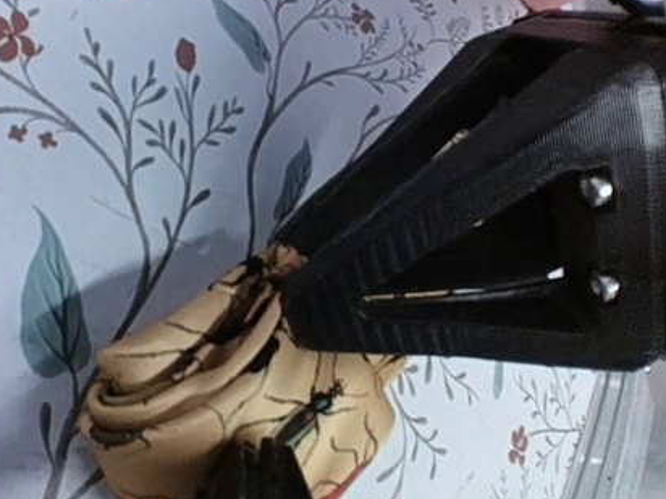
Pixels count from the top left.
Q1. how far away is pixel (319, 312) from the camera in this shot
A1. ~4.3 in.

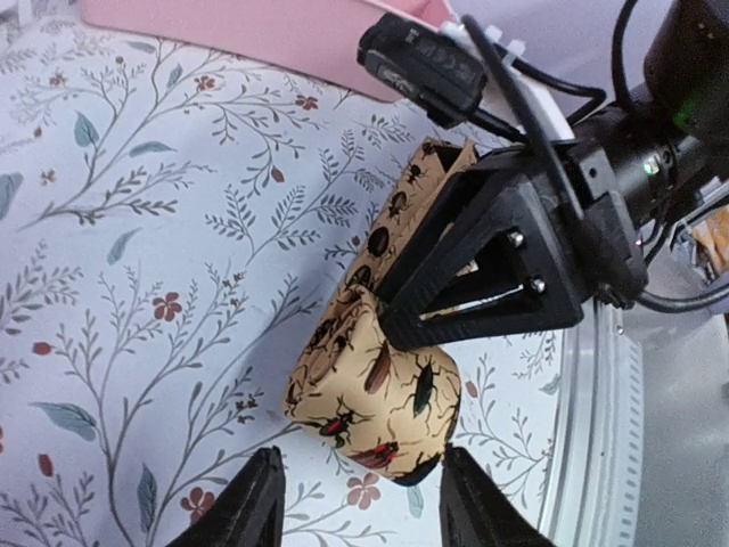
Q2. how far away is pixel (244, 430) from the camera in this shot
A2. ~6.0 in.

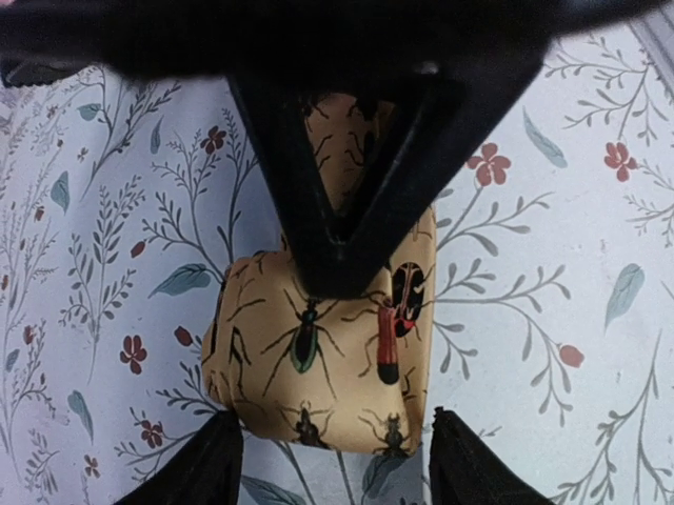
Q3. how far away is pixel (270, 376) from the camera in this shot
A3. ~3.3 in.

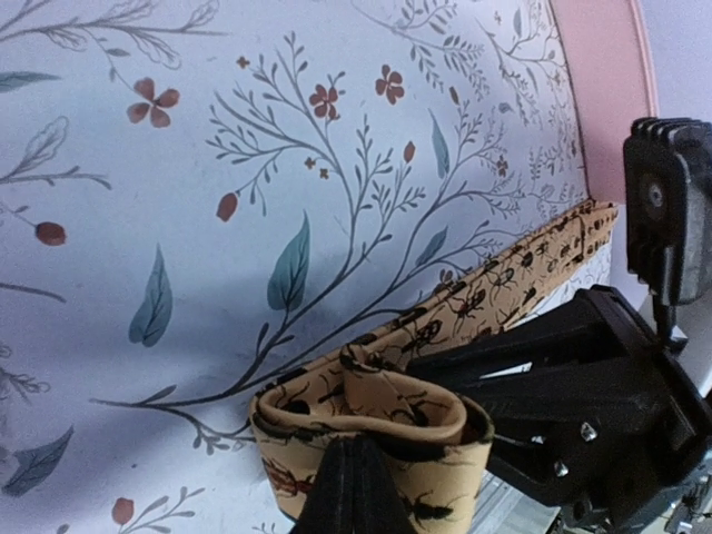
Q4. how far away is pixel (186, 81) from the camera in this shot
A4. ~3.5 in.

